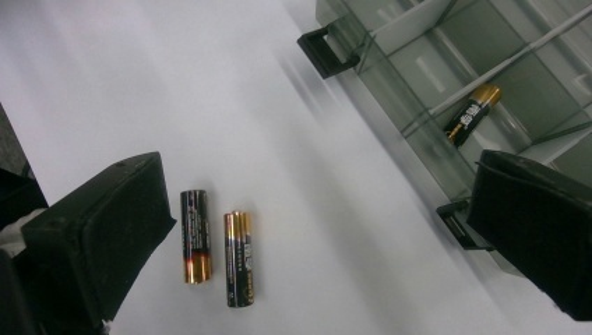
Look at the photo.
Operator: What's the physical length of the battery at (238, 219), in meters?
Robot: around 0.048 m
